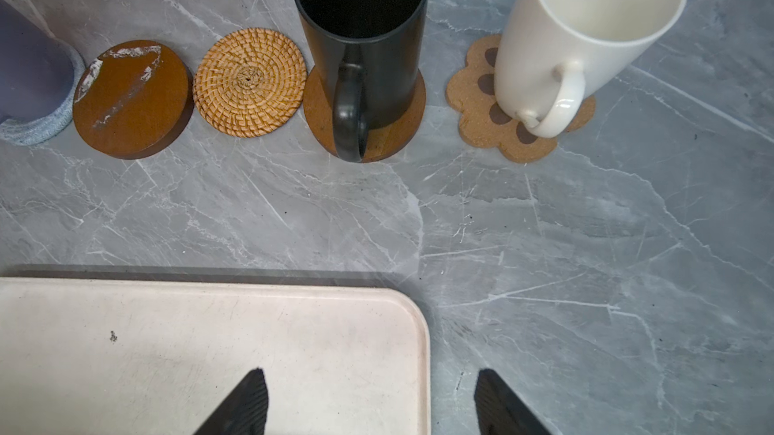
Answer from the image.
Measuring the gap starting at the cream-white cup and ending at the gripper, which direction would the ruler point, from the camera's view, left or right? left
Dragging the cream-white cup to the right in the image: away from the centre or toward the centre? away from the centre
